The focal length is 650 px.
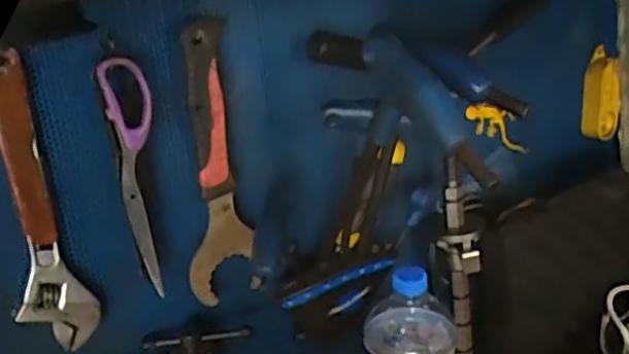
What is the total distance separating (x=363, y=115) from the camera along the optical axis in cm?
51.2

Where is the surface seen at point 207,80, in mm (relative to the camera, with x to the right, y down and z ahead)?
(-86, -78, 528)

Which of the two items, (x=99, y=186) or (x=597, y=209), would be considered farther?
(x=597, y=209)

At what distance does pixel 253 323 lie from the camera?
611 millimetres

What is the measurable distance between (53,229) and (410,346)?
35.5 centimetres

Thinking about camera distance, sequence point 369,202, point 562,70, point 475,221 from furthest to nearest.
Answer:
point 562,70 > point 475,221 > point 369,202

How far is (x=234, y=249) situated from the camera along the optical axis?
59.6 cm

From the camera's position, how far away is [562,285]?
76.7cm

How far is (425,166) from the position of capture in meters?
0.671

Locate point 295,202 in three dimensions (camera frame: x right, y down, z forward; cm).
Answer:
(-1.9, 2.5, 64.0)

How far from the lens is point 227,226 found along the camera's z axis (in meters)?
0.583

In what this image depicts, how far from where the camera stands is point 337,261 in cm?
62.9

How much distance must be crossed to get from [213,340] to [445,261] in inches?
11.90

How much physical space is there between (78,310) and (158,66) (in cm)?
20.4

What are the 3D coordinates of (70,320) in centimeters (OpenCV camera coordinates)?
(-19.4, 11.4, 51.8)

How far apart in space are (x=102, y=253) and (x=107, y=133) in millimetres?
104

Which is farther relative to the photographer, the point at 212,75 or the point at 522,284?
the point at 522,284

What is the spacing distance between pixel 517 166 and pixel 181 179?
0.490 meters

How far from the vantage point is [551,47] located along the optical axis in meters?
0.832

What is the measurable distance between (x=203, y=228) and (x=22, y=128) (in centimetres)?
17.0

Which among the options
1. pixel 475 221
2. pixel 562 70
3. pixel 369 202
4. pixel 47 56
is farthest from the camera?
pixel 562 70

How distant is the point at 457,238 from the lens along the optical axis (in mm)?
692
